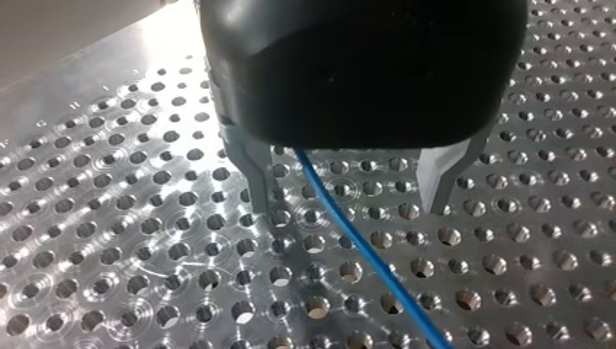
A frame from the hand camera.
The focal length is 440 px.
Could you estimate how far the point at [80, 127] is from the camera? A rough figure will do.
238 mm
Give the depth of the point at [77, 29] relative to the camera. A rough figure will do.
302 mm
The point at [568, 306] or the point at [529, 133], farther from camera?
the point at [529, 133]
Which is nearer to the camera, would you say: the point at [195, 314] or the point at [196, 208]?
the point at [195, 314]
